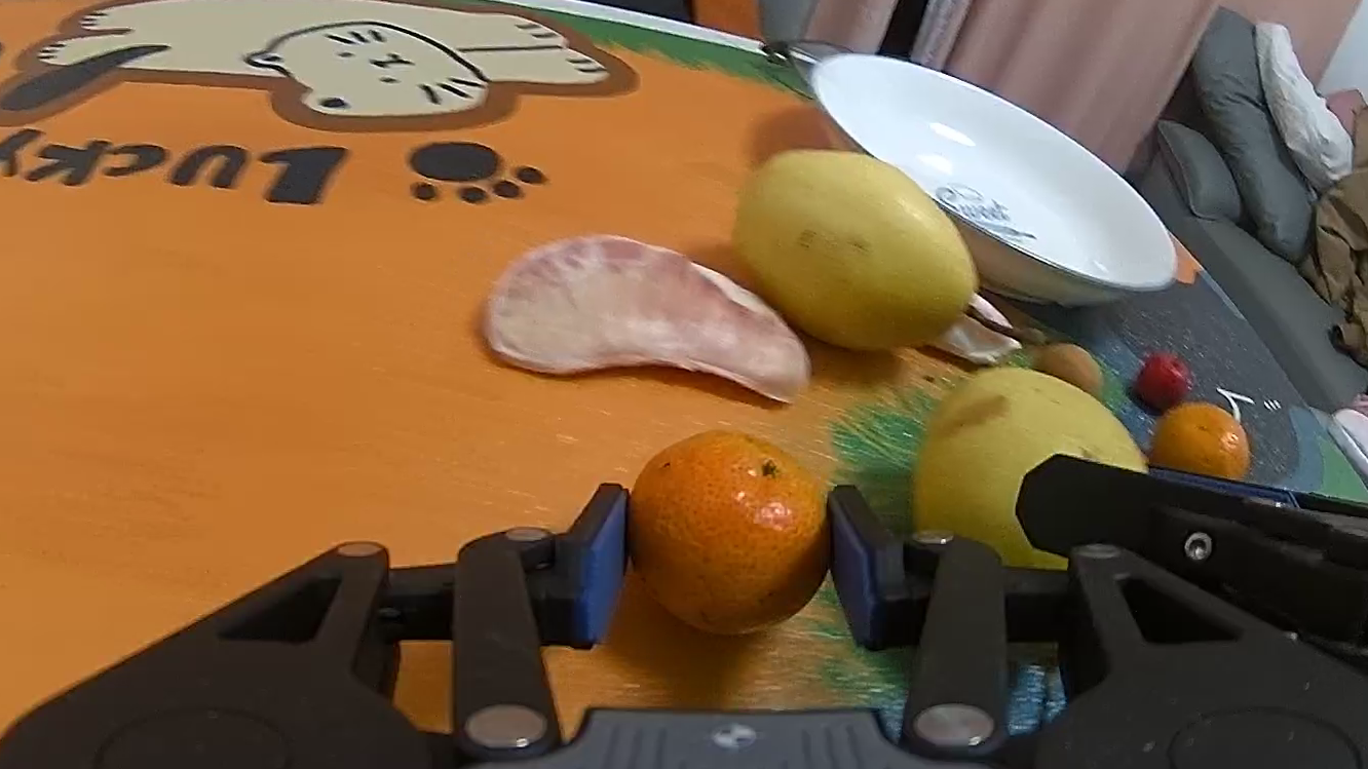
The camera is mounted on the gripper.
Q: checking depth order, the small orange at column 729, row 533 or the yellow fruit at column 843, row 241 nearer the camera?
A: the small orange
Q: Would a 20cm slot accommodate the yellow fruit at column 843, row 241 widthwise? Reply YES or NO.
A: YES
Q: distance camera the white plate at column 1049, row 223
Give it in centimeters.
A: 40cm
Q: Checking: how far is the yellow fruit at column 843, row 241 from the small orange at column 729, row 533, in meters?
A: 0.12m
